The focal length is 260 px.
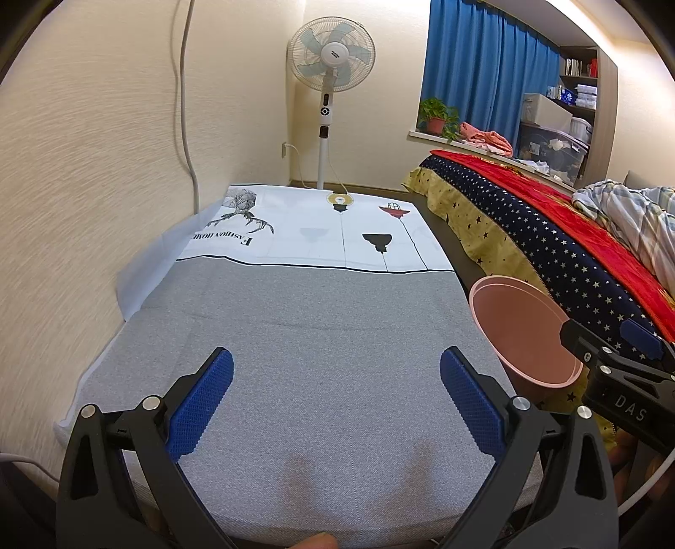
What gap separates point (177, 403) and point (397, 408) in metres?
0.20

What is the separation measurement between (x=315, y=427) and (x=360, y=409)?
45 millimetres

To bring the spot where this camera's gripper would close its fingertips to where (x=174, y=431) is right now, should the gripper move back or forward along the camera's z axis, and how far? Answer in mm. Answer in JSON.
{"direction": "back", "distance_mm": 75}

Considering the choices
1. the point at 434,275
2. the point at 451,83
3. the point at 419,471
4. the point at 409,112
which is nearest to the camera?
the point at 419,471

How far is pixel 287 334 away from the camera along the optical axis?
0.917 ft

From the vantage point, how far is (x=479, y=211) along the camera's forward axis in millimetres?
667

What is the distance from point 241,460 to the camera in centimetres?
15.9

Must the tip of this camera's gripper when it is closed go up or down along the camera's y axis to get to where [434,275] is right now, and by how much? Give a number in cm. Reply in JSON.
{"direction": "up", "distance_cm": 3.6}

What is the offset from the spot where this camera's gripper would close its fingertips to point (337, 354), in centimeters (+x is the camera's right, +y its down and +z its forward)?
(0.0, 4.8, 13.5)

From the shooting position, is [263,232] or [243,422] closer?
[243,422]

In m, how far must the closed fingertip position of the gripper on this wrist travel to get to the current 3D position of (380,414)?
0.13

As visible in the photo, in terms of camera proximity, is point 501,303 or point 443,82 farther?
point 443,82

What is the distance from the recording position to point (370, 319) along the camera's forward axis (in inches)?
12.27

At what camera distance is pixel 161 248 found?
0.34m

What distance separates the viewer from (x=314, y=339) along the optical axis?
27.9cm

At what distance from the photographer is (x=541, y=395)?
0.803 feet

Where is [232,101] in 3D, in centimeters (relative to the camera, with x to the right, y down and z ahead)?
(-25.9, -42.9, 49.6)

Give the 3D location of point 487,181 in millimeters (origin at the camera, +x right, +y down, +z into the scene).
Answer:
(453, -286, 657)

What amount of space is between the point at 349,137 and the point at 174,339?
1550 mm

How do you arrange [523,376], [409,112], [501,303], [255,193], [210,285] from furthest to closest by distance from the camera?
[409,112] > [255,193] > [501,303] > [210,285] > [523,376]

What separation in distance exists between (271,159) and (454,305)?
3.305 feet

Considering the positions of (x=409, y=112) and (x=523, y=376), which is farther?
(x=409, y=112)

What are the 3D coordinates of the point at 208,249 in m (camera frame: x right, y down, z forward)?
(-0.217, -0.045, 0.399)

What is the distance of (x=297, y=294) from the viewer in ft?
1.10

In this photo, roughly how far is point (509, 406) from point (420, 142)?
69.28 inches

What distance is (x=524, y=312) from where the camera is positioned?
1.392 feet

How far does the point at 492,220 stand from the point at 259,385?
66.9 cm
